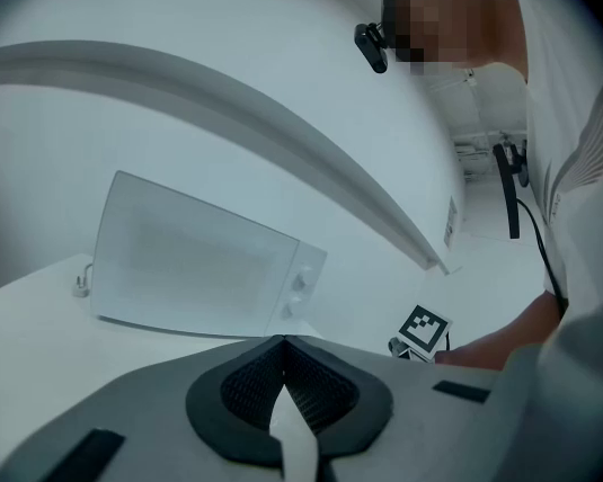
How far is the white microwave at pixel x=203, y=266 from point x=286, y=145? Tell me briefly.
Estimated: 714 mm.
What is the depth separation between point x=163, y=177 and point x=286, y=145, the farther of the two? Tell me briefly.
Approximately 254 mm.
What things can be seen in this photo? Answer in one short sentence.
A microwave, a plug, a black-and-white square marker, a gripper and part of a person are in view.
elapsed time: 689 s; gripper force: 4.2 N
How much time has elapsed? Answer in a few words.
689 seconds
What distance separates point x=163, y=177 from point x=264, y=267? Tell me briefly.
Roughly 560 mm in a straight line.
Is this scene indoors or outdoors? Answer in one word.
Indoors
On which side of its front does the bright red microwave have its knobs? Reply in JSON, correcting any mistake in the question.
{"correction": "the microwave is white, not red", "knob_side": "right"}
